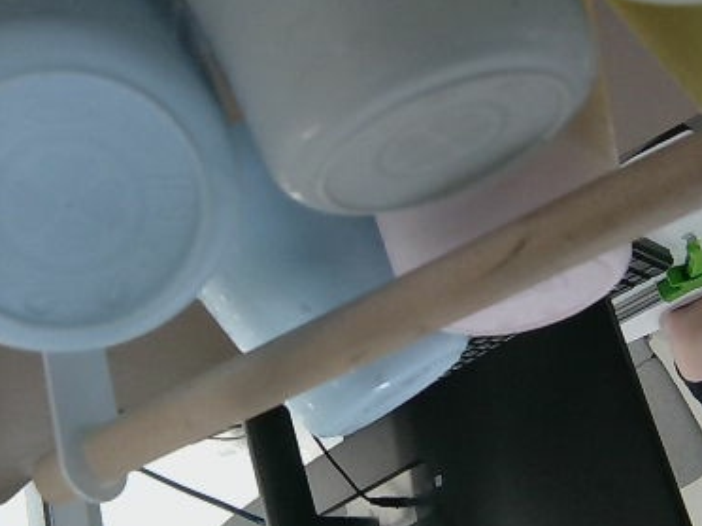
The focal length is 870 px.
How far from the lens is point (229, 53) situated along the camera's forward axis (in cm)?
14.0

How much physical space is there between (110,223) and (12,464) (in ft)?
1.94

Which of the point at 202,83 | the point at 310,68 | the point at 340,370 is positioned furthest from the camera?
the point at 340,370

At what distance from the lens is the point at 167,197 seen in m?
0.15

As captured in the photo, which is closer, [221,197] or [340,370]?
[221,197]

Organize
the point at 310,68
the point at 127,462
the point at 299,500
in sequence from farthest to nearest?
the point at 299,500
the point at 127,462
the point at 310,68

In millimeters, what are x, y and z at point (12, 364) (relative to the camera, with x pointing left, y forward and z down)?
(204, 532, 62)

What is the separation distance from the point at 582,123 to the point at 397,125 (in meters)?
0.09

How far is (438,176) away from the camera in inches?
6.15

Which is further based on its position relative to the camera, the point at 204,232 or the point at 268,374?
the point at 268,374

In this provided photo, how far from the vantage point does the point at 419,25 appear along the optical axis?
0.402ft

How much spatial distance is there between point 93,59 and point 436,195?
2.54 inches

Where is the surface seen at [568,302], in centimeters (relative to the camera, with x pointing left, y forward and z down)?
(-5.6, 22.0, 1.0)

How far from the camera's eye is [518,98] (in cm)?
13.7

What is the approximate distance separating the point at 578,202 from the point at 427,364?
0.318ft

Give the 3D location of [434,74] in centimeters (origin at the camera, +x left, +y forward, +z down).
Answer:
(-1.2, 12.3, -2.6)

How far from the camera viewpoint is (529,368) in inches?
24.05

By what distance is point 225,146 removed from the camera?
0.15 meters

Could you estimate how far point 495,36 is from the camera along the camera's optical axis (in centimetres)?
12.4

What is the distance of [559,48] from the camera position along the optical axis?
0.428 ft

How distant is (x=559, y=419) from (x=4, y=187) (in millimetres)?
499

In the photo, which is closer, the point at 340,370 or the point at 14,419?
the point at 340,370

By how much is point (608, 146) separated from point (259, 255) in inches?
3.76
